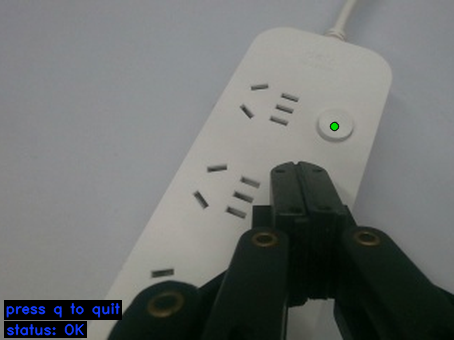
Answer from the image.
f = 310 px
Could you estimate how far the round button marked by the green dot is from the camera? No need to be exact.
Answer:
~0.12 m
